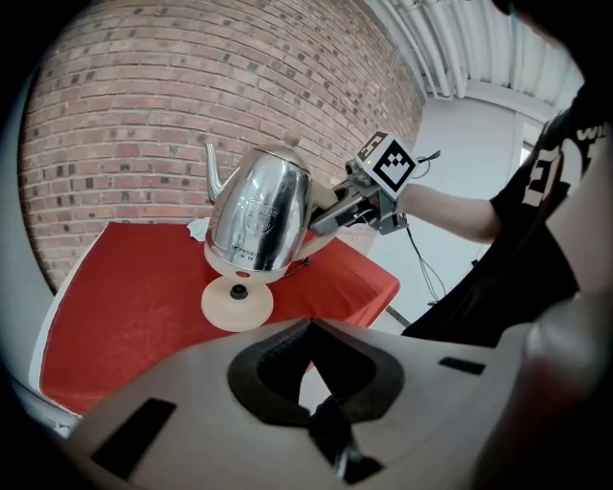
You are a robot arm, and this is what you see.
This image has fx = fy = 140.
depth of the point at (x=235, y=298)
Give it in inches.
~11.1 in
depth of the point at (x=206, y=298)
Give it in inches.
~10.3 in
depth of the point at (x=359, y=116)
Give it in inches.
~28.1 in
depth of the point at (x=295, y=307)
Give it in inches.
~13.5 in
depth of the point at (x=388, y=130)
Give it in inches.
~35.8 in
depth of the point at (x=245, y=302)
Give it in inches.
~11.3 in
